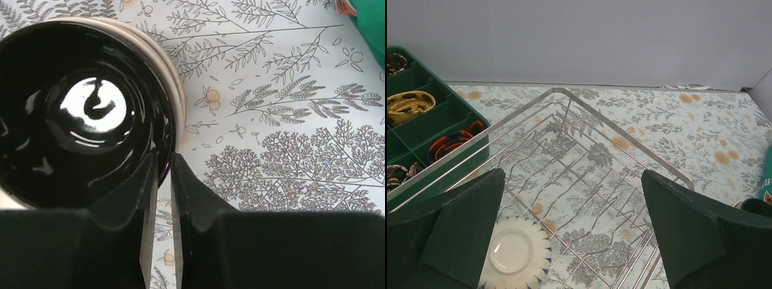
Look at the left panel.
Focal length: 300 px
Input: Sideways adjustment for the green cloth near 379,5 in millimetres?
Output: right: 108 mm
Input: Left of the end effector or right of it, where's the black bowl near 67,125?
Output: left
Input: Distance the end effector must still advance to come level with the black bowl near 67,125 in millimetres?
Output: about 46 mm
